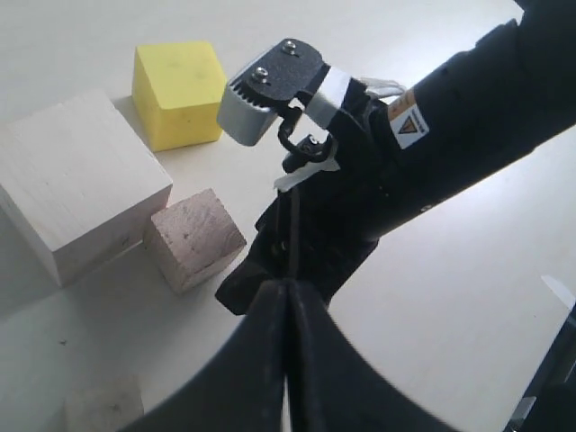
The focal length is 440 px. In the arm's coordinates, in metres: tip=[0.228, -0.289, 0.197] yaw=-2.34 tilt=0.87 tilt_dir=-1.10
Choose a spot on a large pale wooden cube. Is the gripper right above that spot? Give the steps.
Large pale wooden cube: pixel (83, 184)
Spot straight below the gripper: (173, 372)
Offset right in the picture ≈ -0.073 m
Offset up in the picture ≈ 0.094 m
Picture right, in the arm's axes = (cos(yaw), sin(yaw)) = (cos(-2.34), sin(-2.34)) = (-0.696, -0.718)
Picture up, in the arm's axes = (-sin(yaw), cos(yaw)) = (0.718, -0.696)
Move = offset right * picture right + offset up * picture up = -0.073 * (-0.696, -0.718) + 0.094 * (0.718, -0.696) = (0.118, -0.013) m
New position = tip + move = (0.228, -0.289) + (0.118, -0.013) = (0.346, -0.302) m
Distance to move = sqrt(0.118^2 + (-0.013)^2) = 0.119 m
Lined up (within 0.02 m)? 0.119 >= 0.02, so no
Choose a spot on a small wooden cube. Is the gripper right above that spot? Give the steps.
Small wooden cube: pixel (193, 238)
Spot straight below the gripper: (173, 372)
Offset right in the picture ≈ -0.004 m
Offset up in the picture ≈ 0.079 m
Picture right, in the arm's axes = (cos(yaw), sin(yaw)) = (cos(-2.34), sin(-2.34)) = (-0.696, -0.718)
Picture up, in the arm's axes = (-sin(yaw), cos(yaw)) = (0.718, -0.696)
Move = offset right * picture right + offset up * picture up = -0.004 * (-0.696, -0.718) + 0.079 * (0.718, -0.696) = (0.060, -0.052) m
New position = tip + move = (0.228, -0.289) + (0.060, -0.052) = (0.288, -0.341) m
Distance to move = sqrt(0.060^2 + (-0.052)^2) = 0.079 m
Lined up (within 0.02 m)? 0.079 >= 0.02, so no
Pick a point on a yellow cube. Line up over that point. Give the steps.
Yellow cube: pixel (178, 83)
Spot straight below the gripper: (173, 372)
Offset right in the picture ≈ -0.026 m
Offset up in the picture ≈ 0.200 m
Picture right, in the arm's axes = (cos(yaw), sin(yaw)) = (cos(-2.34), sin(-2.34)) = (-0.696, -0.718)
Picture up, in the arm's axes = (-sin(yaw), cos(yaw)) = (0.718, -0.696)
Move = offset right * picture right + offset up * picture up = -0.026 * (-0.696, -0.718) + 0.200 * (0.718, -0.696) = (0.162, -0.121) m
New position = tip + move = (0.228, -0.289) + (0.162, -0.121) = (0.390, -0.410) m
Distance to move = sqrt(0.162^2 + (-0.121)^2) = 0.202 m
Lined up already (within 0.02 m)? 0.202 >= 0.02, so no
